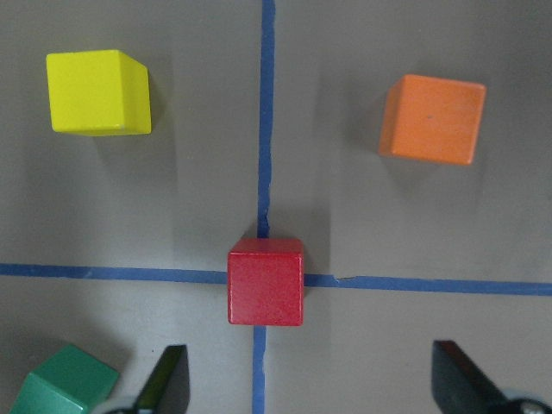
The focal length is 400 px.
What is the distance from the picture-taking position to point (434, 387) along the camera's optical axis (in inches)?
5.67

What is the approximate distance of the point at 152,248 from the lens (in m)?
0.310

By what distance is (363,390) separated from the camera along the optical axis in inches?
12.27

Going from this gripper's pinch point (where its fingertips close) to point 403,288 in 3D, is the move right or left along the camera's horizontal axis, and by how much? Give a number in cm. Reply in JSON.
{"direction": "right", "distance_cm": 8.2}

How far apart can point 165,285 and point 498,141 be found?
0.882 feet

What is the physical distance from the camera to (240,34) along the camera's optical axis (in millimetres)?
288

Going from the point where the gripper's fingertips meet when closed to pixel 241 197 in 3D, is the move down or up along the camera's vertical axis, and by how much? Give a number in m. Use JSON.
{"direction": "up", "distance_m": 0.065}

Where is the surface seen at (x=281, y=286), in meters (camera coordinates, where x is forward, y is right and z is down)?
(0.255, 0.002, 0.051)

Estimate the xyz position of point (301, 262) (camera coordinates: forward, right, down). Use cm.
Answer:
(25.5, 1.5, 3.5)

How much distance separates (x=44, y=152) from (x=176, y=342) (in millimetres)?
179

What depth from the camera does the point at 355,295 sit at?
0.997 feet

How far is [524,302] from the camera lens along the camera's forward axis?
29.6 cm

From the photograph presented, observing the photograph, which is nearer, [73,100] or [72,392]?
[73,100]

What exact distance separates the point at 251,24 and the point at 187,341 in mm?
245

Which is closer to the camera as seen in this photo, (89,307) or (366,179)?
(366,179)

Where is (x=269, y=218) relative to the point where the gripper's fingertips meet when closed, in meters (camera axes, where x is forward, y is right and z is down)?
(0.142, -0.018, -0.049)

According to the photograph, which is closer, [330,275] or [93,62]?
[93,62]

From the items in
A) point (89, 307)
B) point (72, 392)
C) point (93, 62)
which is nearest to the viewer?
point (93, 62)

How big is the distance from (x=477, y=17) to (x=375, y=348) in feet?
0.820

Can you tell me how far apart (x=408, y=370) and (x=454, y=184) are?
14.6cm

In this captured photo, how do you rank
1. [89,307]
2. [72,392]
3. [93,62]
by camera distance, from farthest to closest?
[89,307], [72,392], [93,62]

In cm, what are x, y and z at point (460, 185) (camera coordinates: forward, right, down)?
(29.0, 13.2, -1.6)

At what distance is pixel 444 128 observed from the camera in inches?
9.43

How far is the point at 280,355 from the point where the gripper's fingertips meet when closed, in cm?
16.4

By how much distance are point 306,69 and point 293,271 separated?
0.144 metres

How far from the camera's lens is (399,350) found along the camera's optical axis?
1.005 ft

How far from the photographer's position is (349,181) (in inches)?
11.62
